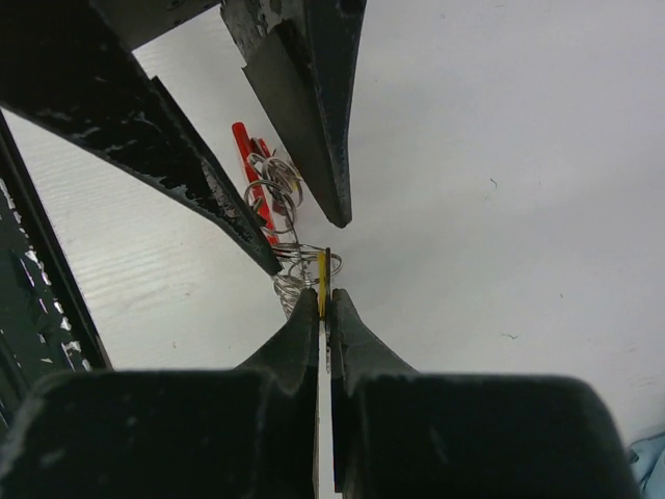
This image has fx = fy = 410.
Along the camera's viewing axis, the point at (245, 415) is 3.3 centimetres out.
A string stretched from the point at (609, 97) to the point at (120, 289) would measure 39.1 centimetres.
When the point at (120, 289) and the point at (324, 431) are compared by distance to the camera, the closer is the point at (324, 431).
